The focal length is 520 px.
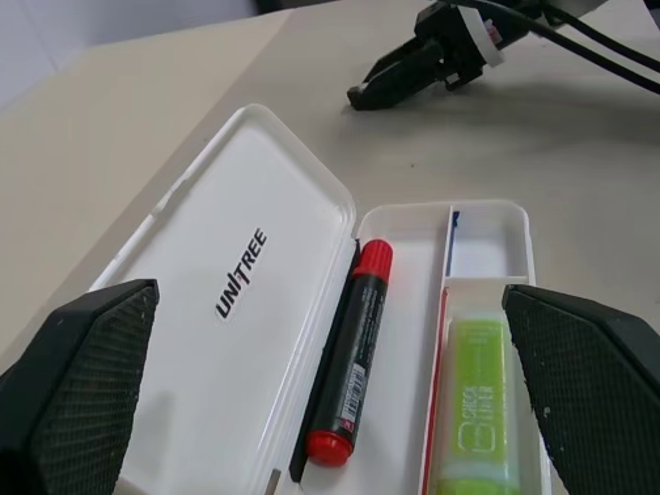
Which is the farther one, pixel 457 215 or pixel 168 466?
pixel 457 215

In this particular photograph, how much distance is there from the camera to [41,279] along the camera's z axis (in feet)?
1.19

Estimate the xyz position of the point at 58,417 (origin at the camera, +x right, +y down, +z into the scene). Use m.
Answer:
(-0.033, 0.020, 0.059)

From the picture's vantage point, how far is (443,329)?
226 millimetres

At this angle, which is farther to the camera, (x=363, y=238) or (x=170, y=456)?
(x=363, y=238)

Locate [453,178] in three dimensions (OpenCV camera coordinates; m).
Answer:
(0.078, -0.043, 0.333)

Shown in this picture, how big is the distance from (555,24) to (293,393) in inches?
12.69

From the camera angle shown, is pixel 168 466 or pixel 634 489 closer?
pixel 634 489

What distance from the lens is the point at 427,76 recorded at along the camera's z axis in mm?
407

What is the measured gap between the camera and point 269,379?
196 millimetres

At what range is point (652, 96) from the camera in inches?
14.13

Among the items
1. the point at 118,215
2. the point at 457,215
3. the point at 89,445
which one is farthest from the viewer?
the point at 118,215

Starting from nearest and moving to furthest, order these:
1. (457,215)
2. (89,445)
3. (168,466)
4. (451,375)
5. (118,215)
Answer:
1. (89,445)
2. (168,466)
3. (451,375)
4. (457,215)
5. (118,215)

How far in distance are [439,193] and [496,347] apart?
0.14 m

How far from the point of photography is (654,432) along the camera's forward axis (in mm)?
64

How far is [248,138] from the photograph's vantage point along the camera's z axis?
25.0cm

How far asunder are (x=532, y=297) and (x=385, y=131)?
32.6 centimetres

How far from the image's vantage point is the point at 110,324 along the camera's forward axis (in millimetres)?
77

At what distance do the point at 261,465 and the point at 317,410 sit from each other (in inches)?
1.10

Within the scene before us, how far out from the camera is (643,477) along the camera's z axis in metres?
0.07

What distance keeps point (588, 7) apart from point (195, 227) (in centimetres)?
31.5

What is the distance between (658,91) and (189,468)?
0.36m

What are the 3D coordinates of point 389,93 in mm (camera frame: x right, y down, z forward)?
(47, -123, 421)
